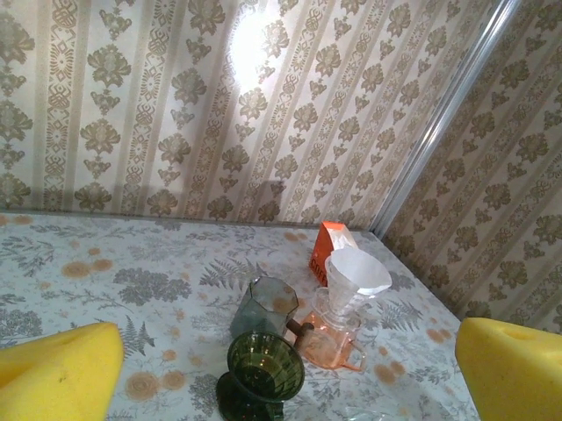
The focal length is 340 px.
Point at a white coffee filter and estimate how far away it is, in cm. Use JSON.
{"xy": [357, 276], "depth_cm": 54.1}
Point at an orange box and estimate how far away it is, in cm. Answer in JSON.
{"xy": [335, 236], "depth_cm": 73.3}
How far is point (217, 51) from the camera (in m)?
0.655
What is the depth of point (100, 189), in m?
0.709
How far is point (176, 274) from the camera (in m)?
0.637
